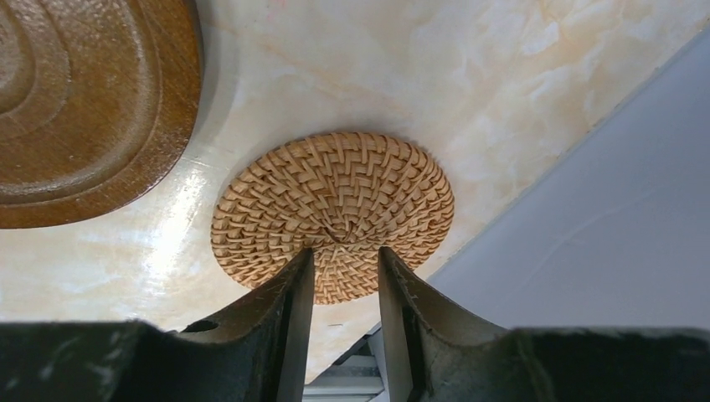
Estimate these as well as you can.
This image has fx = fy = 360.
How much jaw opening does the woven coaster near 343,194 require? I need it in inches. approx. 3.8 inches
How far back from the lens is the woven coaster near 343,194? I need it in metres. approx. 0.132 metres
